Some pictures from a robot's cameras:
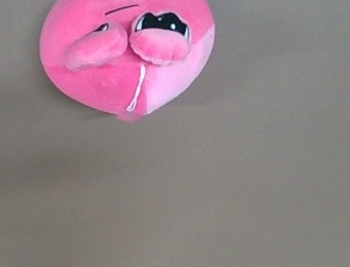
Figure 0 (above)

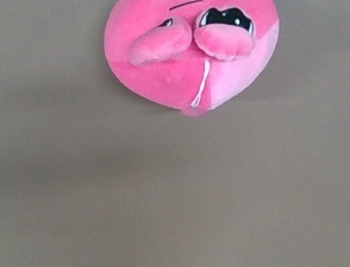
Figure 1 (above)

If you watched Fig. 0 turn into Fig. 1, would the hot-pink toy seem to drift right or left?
right
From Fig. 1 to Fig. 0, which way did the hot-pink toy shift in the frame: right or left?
left
